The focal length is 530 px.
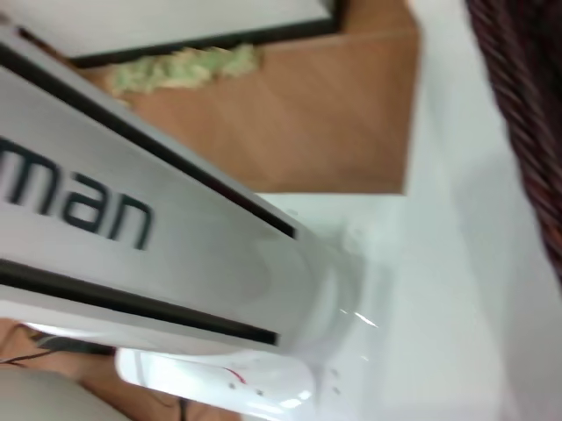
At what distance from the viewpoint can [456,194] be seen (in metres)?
0.327

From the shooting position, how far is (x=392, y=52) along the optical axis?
0.398 m

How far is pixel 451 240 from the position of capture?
12.54 inches

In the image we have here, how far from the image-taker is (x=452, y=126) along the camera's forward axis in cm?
34.2

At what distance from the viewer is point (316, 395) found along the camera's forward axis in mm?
326

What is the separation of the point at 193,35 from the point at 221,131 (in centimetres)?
11.8

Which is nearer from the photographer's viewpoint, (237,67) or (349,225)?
(349,225)

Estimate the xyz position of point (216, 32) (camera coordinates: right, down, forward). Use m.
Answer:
(-0.066, -0.167, 0.497)

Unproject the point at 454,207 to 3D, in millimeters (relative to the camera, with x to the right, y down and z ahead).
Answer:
(102, -3, 324)

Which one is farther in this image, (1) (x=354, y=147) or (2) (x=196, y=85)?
(2) (x=196, y=85)

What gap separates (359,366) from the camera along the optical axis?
32.0 centimetres

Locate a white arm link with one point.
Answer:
(133, 220)

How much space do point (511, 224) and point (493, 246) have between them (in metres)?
0.016

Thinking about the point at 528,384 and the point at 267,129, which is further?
the point at 267,129

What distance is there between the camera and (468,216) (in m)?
0.319

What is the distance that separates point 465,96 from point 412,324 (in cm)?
14.9

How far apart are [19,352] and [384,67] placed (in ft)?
1.272

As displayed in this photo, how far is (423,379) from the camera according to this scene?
0.988 feet
